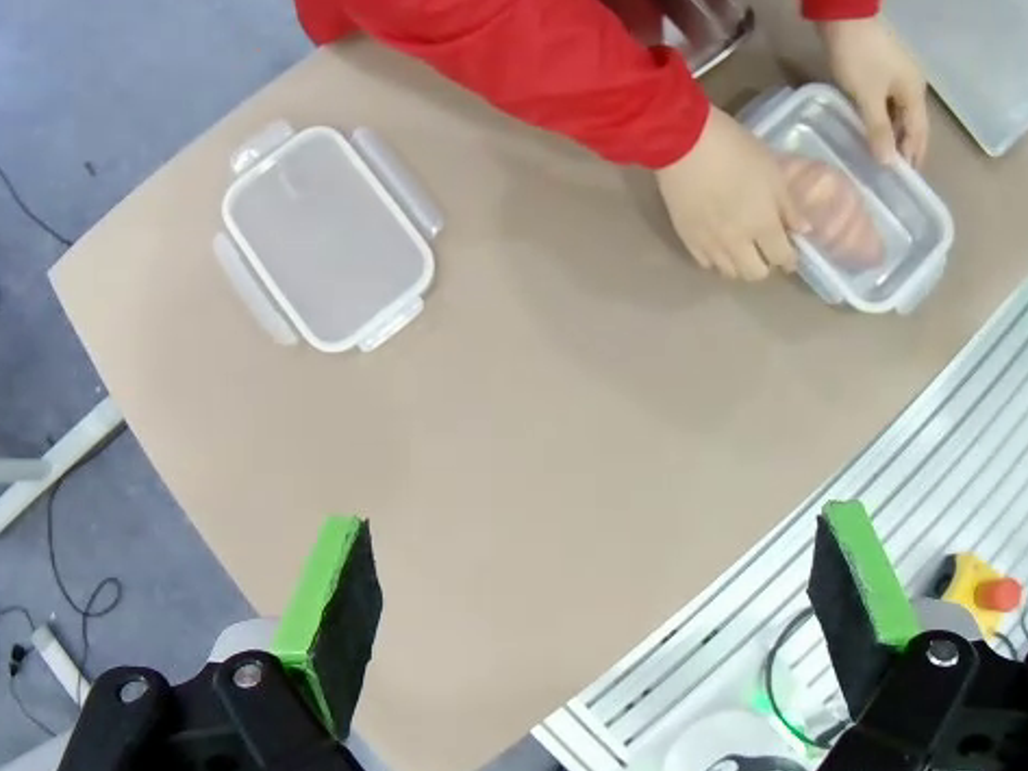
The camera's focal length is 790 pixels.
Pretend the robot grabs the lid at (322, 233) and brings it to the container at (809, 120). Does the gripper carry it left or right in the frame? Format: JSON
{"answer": "right"}
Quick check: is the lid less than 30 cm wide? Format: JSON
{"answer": true}
